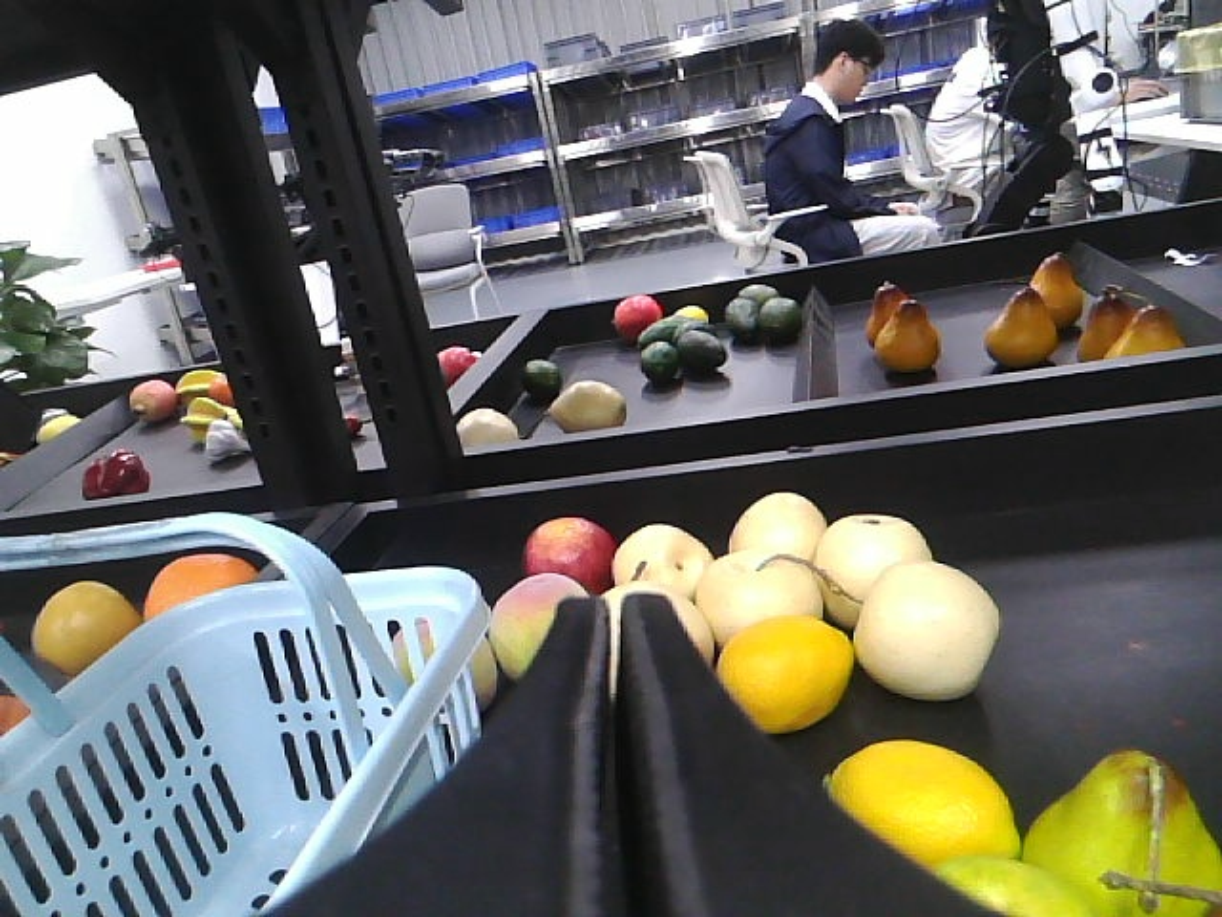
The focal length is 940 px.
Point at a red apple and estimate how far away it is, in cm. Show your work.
Pixel: (638, 310)
Edge pixels: (617, 332), (652, 297)
Span in the image = √((652 - 617)² + (332 - 297)²) = 49 px
Real span ≈ 8.1 cm
Distance from the camera = focal length × real span / span in the image = 940 × 8.1 / 49 = 155.4 cm
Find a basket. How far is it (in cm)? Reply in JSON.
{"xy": [226, 755], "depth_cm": 54.1}
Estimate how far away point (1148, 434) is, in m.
0.743
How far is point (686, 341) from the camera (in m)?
1.309
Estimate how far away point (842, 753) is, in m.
0.540
